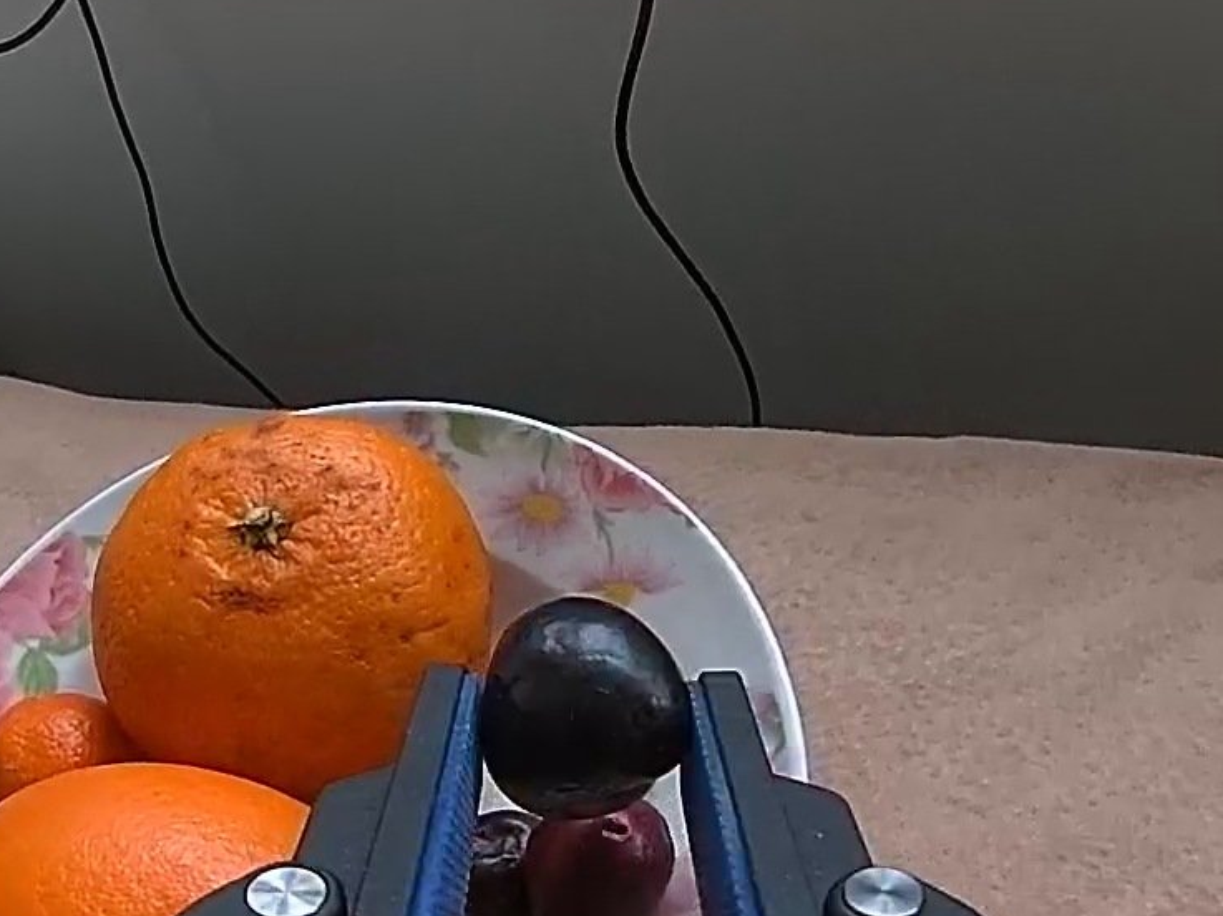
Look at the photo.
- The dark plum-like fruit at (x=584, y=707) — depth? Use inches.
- 4.3 in.
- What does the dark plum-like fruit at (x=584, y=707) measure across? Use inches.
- 0.9 in.
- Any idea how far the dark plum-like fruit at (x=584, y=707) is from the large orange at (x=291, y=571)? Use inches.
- 2.4 in.
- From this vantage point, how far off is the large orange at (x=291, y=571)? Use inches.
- 5.9 in.
